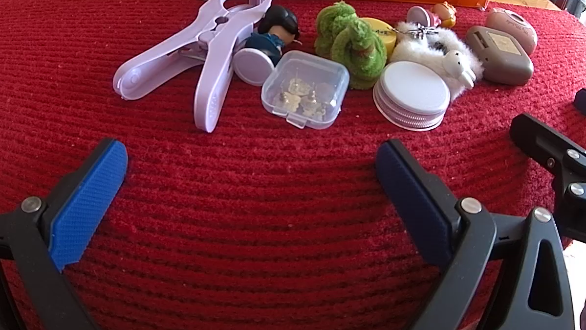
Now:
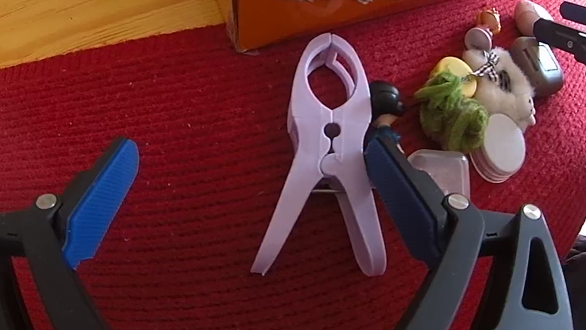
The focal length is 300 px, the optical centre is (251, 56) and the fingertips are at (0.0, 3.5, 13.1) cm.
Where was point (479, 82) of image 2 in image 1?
[399, 37]
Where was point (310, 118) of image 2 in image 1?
[209, 12]
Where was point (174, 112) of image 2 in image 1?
[137, 16]
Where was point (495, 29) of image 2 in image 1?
[447, 19]
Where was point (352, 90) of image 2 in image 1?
[252, 6]
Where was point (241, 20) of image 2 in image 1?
out of view
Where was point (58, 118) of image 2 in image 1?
[66, 12]
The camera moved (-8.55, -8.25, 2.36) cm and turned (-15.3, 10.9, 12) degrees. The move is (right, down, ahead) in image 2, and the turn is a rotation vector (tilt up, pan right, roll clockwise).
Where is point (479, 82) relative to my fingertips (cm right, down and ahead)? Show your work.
Match in image 1: (399, 37)
Lens distortion: too large to triangulate
Depth ≈ 13.7 cm
Right of the camera ≈ 13.2 cm
Down from the camera ≈ 1.5 cm
Offset = (right, down, depth) − fingertips = (13.2, 1.5, 13.7) − (0.0, 3.5, 13.1) = (13.2, -2.0, 0.6) cm
Is that point where the fingertips would close? no
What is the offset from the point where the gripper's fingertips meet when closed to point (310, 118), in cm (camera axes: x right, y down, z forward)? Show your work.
Match in image 1: (209, 12)
Lens distortion: small
Corrected for the turn = (209, 12) rotated by (15.3, -10.9, -12) degrees = (124, -62)
Shift in x = 124 − 310 = -186 px
Pixels from centre = 124 − 251 = -127 px
Depth = (focal length × move right − pixels from centre × move ahead) / shift = (300 × (-8.55) − (-127) × 2.36) / (-186) = (-2565 − (-299.72)) / (-186) = -2265.28 / (-186) = 12.2 cm
Right of the camera = (x − centre x) × depth / focal length = (310 − 251) × 12.2 / 300 = 2.4 cm
Down from the camera = (y − centre y) × depth / focal length = (118 − 56) × 12.2 / 300 = 2.5 cm
Offset = (right, down, depth) − fingertips = (2.4, 2.5, 12.2) − (0.0, 3.5, 13.1) = (2.4, -1.0, -0.9) cm
Is that point where the fingertips would close? maybe
